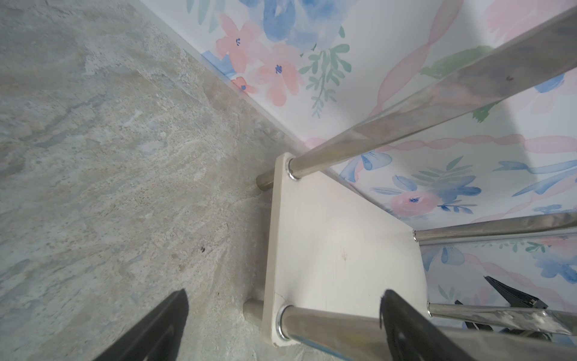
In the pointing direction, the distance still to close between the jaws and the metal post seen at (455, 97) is 0.090m.
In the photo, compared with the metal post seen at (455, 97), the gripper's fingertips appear lower.
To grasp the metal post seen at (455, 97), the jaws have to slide right.
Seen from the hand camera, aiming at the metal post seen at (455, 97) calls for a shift up.
